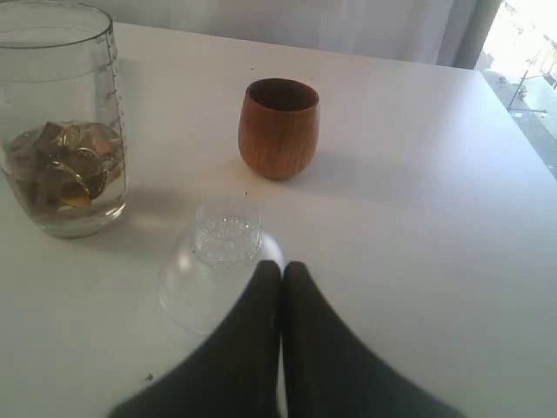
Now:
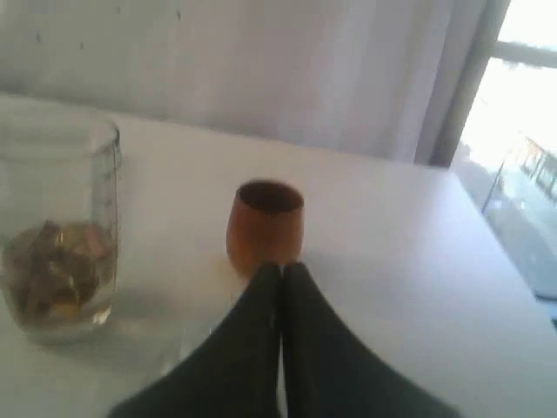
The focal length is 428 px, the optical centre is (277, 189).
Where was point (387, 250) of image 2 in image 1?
[404, 153]
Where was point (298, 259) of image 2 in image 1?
[312, 159]
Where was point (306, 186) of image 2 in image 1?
[319, 91]
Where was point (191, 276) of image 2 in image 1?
[202, 177]
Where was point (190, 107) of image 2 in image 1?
[193, 9]
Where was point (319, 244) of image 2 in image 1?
[333, 147]
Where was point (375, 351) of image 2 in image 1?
[389, 247]
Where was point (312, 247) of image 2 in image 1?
[326, 150]
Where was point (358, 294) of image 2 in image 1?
[372, 195]
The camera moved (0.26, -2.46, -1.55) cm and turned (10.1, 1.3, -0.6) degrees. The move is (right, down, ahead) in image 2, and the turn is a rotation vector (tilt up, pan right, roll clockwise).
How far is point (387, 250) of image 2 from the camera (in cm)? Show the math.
In image 1: (404, 153)
Lens distortion: small
Corrected for the turn = (404, 153) rotated by (-10.1, -1.3, 0.6) degrees = (394, 230)
Parallax in y = 230 - 250 = -20 px
Pixels from centre = 230 - 189 = 41 px
Depth = (focal length * move down - pixels from centre * move ahead) / parallax = (428 * (-2.46) - 41 * (-1.55)) / (-20) = (-1052.88 - (-63.55)) / (-20) = -989.33 / (-20) = 49.5 cm
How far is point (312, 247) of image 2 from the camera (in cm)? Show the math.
In image 1: (326, 150)
Lens distortion: small
Corrected for the turn = (326, 150) rotated by (-10.1, -1.3, 0.6) degrees = (316, 226)
Parallax in y = 226 - 247 = -21 px
Pixels from centre = 226 - 189 = 37 px
Depth = (focal length * move down - pixels from centre * move ahead) / parallax = (428 * (-2.46) - 37 * (-1.55)) / (-21) = (-1052.88 - (-57.35)) / (-21) = -995.53 / (-21) = 47.4 cm
